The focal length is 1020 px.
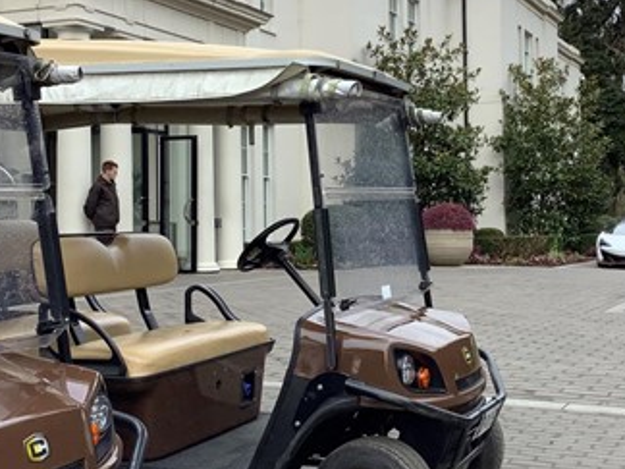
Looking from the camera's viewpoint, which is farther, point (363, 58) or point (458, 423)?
point (363, 58)

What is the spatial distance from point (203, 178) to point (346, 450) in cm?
1479

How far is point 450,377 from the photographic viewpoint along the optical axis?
4.24 m

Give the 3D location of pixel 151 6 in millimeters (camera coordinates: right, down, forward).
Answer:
(-2440, -3467, 15600)

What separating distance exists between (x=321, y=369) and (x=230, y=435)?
83cm

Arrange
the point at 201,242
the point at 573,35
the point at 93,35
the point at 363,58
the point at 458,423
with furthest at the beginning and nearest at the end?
the point at 573,35 → the point at 363,58 → the point at 201,242 → the point at 93,35 → the point at 458,423

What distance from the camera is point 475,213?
26.0 m

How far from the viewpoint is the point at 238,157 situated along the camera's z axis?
19269mm

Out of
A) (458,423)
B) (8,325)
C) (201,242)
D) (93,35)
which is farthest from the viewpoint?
(201,242)

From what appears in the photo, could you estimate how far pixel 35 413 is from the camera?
284 cm

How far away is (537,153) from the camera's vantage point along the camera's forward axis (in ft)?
92.5

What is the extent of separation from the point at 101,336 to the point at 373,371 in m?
1.14

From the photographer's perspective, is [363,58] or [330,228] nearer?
[330,228]

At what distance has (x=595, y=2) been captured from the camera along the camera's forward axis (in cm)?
4879

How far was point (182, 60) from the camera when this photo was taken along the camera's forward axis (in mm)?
4355

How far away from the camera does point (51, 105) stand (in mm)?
5218

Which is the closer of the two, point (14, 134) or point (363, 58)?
point (14, 134)

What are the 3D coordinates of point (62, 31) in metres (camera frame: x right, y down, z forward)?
(-3.41, -2.78, 14.18)

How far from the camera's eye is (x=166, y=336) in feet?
15.6

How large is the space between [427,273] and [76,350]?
5.84ft

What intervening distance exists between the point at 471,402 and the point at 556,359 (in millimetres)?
5343

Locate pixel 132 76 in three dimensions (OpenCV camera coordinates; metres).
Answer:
(-0.77, -0.68, 4.42)

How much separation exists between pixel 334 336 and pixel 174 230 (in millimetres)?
14745
